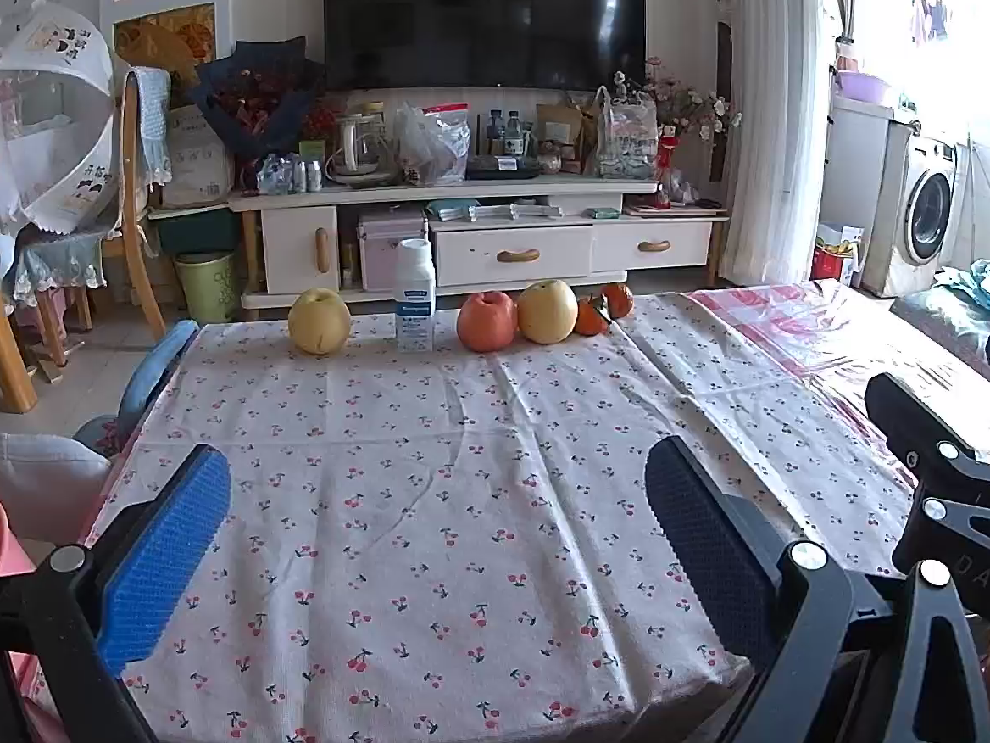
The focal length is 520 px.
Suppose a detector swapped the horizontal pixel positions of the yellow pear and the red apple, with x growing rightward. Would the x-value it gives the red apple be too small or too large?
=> too small
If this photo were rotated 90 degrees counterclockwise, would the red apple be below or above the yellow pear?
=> above
